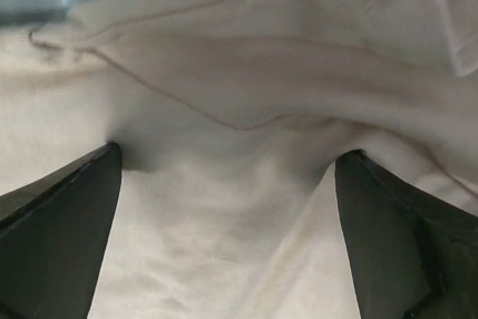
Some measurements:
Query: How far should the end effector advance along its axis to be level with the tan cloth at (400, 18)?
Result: 1.5 cm more.
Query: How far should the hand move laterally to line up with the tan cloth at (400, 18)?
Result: Probably 5.0 cm right.
